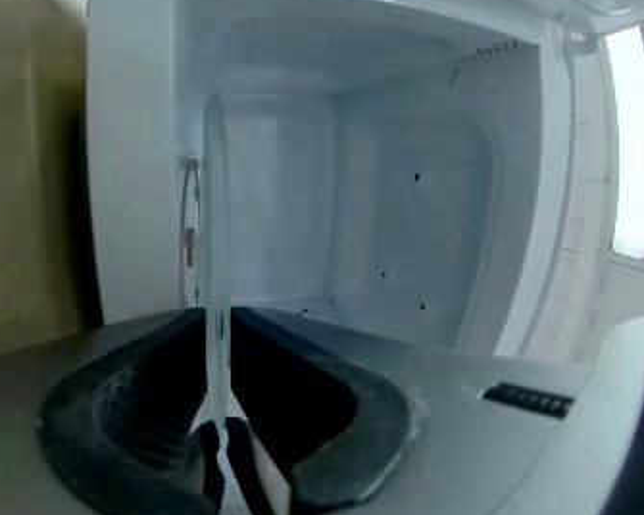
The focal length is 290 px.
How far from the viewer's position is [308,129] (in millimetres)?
325

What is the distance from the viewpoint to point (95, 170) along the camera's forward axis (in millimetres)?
86

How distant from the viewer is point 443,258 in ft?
0.716

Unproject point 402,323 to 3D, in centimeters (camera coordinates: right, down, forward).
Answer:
(6.7, 5.5, 26.0)

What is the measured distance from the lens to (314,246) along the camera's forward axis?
15.13 inches

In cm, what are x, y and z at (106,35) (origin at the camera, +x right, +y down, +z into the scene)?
(-7.7, -8.3, 6.7)

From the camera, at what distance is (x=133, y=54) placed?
7.5 centimetres

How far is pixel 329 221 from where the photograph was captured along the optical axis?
37.5 cm

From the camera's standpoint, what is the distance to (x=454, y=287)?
214 millimetres

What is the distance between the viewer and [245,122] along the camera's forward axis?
12.49 inches

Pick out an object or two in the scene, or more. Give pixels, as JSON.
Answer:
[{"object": "clear glass turntable plate", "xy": [218, 239]}]
